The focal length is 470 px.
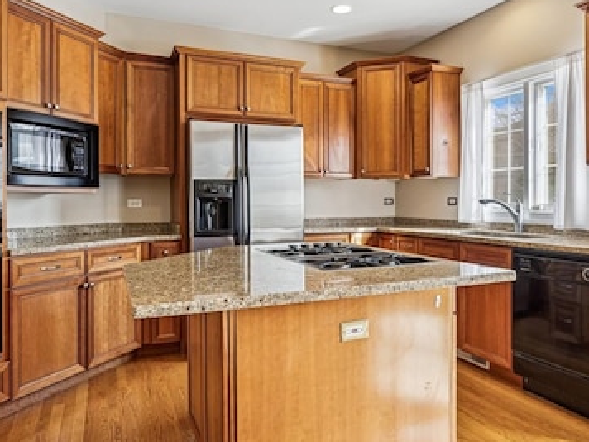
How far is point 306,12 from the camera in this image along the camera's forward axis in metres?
3.93

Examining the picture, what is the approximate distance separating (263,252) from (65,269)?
4.68 feet

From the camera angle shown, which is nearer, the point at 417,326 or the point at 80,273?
the point at 417,326

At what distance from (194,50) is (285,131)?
98 centimetres

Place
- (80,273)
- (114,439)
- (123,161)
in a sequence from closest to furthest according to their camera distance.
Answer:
(114,439)
(80,273)
(123,161)

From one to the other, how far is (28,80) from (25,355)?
1652 millimetres

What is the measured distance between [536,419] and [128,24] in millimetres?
4168

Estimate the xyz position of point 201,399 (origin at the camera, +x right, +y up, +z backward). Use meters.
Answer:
(-0.40, -0.76, -2.06)

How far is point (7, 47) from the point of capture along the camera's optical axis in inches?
106

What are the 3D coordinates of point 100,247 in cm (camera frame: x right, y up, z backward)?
(-133, -17, -327)

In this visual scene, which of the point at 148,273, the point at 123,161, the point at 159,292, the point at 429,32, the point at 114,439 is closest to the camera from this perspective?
the point at 159,292

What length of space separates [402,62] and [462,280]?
128 inches

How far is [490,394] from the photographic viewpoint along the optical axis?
2.92 meters

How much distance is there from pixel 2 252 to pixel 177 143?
1.60 m

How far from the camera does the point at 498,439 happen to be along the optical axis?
2368 millimetres

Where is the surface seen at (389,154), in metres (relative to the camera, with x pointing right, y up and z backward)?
(0.90, 0.63, -4.44)

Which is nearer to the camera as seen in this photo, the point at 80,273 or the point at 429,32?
the point at 80,273

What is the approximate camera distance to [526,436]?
2400 millimetres

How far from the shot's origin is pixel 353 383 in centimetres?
172

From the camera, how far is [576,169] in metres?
3.09

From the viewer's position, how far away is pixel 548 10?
334cm

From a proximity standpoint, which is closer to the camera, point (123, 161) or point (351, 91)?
point (123, 161)

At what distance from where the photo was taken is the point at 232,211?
150 inches
